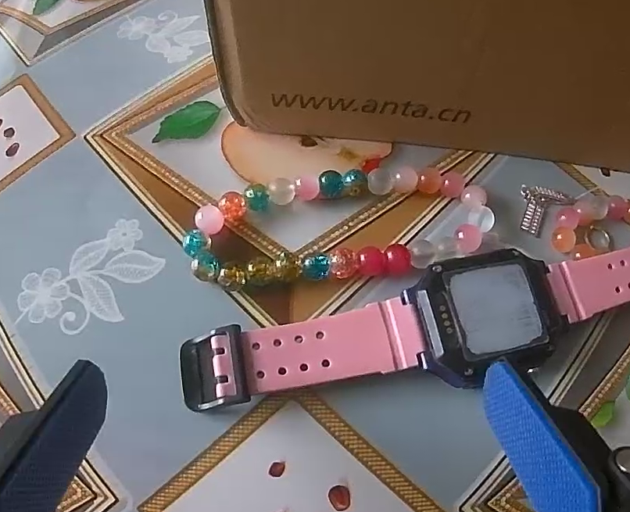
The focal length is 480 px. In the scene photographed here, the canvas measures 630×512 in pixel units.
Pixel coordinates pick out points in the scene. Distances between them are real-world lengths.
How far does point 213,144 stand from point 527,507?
0.185 m

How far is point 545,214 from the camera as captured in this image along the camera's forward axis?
0.601 ft

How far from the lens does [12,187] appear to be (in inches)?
7.29

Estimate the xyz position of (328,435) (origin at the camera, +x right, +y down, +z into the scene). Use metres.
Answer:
(0.005, 0.056, 0.144)

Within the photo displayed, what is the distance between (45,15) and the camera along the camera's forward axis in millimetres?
245

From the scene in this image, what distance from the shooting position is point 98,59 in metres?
0.223

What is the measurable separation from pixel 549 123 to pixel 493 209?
4.3 cm

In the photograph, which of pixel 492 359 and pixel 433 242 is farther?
pixel 433 242

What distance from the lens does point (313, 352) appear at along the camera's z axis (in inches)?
5.81

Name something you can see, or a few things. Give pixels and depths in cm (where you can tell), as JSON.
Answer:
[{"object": "smaller bead string", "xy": [600, 212]}, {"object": "patterned table", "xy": [19, 173], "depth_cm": 18.9}, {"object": "little silver charm", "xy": [533, 206], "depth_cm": 18.3}, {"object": "beaded bracelet", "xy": [332, 228]}, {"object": "pink watch", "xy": [458, 321], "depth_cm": 14.5}]

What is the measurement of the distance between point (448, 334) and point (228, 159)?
0.111m

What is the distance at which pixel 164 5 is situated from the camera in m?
0.246

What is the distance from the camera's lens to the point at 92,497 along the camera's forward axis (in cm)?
13.1

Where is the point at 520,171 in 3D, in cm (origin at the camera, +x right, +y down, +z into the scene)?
(8.9, -3.6, 19.3)

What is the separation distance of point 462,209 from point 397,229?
29mm

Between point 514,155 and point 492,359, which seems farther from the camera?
point 514,155

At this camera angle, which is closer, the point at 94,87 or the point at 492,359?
the point at 492,359

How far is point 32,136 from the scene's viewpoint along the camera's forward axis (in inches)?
7.82
